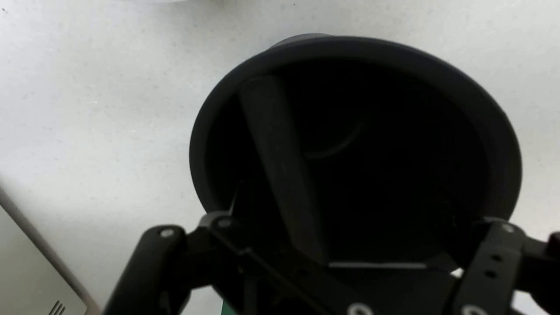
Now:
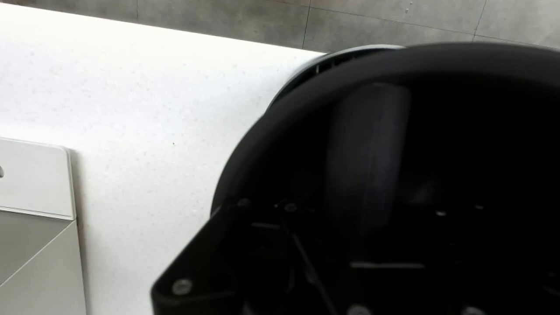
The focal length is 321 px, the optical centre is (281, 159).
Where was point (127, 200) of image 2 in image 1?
[9, 120]
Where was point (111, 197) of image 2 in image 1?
out of view
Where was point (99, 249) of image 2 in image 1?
[26, 196]
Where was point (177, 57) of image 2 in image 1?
out of view
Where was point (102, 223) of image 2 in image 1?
[5, 163]
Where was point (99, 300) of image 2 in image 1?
[66, 255]
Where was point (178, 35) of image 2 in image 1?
out of view
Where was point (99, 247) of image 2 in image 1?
[23, 193]
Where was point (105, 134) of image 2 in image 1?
out of view
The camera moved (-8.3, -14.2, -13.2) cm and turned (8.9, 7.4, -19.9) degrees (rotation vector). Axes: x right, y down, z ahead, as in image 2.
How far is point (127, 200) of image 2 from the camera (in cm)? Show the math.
In image 1: (9, 120)
Lens distortion: small
Corrected for the turn = (9, 120) rotated by (-8.9, -7.4, 19.9) degrees = (-35, 61)
Parallax in x = -35 - 127 = -162 px
Pixels from centre = -35 - 281 = -316 px
Depth = (focal length · move right - pixels from centre · move ahead) / parallax = (321 · (-8.3) - (-316) · (-13.2)) / (-162) = (-2664.3 - 4171.2) / (-162) = -6835.5 / (-162) = 42.2 cm
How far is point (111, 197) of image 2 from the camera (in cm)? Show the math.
In image 1: out of view, so can't triangulate
Depth by eye ≈ 42.0 cm
